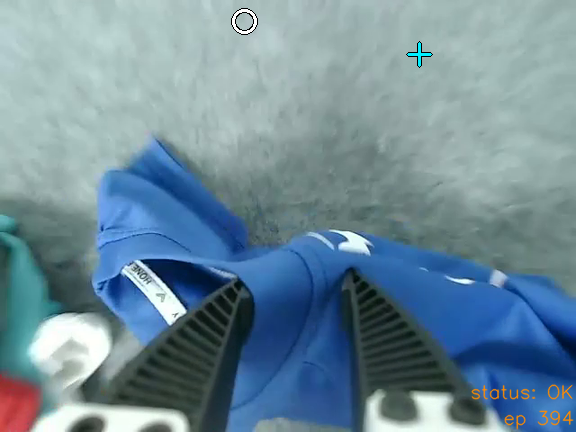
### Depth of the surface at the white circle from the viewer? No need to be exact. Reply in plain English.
It's 303 mm away.

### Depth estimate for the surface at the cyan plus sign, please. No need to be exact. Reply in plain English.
Somewhere near 303 mm.

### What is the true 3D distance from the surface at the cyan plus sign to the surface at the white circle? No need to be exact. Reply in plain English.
Straight line: 133 mm.

